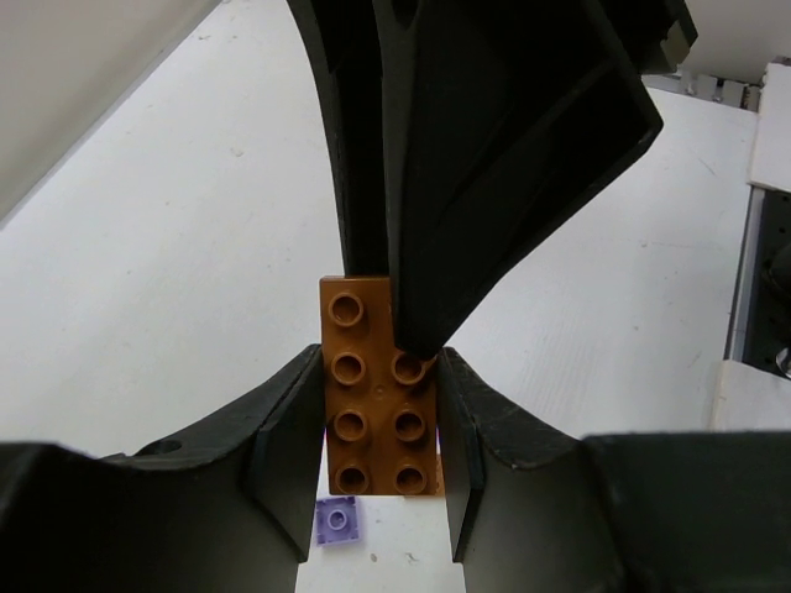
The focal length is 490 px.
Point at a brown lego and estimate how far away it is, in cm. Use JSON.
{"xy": [380, 392], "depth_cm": 13.5}
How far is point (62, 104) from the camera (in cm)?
54.1
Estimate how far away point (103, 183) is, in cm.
52.3
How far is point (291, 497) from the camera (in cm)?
9.9
